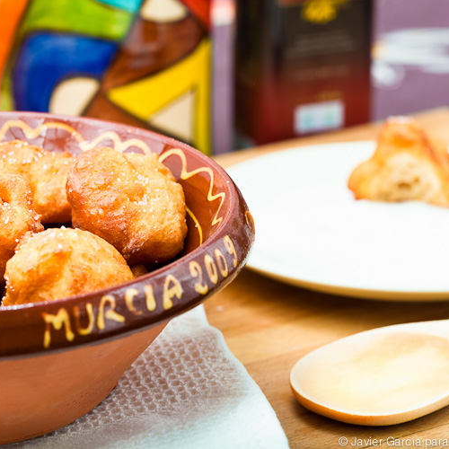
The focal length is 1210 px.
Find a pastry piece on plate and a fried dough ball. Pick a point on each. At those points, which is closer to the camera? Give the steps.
Pastry piece on plate: at (407, 168), depth: about 66.1 cm
Fried dough ball: at (62, 267), depth: about 45.8 cm
Depths: 45.8 < 66.1
Closer: fried dough ball
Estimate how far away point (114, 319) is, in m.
0.433
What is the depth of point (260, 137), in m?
0.849
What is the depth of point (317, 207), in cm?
65.4
